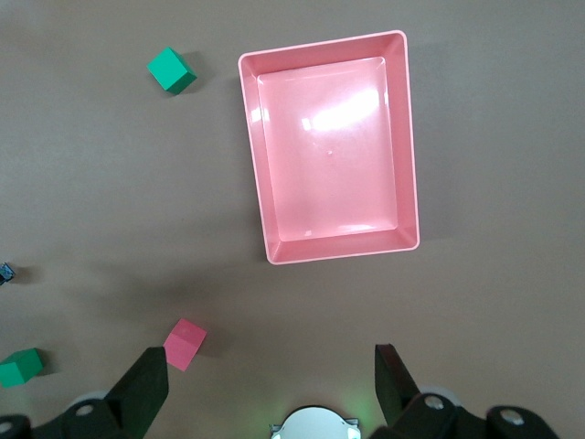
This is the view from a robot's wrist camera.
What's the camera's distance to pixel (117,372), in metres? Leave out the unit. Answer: 0.745
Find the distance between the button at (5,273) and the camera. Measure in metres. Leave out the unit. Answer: 0.694
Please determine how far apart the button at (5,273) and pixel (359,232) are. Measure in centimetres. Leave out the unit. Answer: 69.9
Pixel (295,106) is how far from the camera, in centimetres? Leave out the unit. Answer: 61.1
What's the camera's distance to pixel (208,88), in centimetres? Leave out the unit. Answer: 61.3
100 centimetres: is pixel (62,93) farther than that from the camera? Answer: nope
